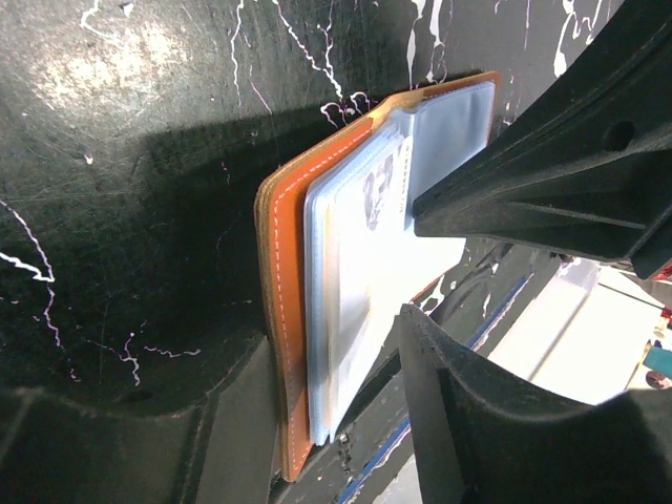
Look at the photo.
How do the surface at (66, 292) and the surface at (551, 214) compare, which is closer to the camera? surface at (66, 292)
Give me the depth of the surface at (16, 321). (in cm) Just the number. 9.4
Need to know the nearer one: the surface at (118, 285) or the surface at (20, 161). surface at (20, 161)
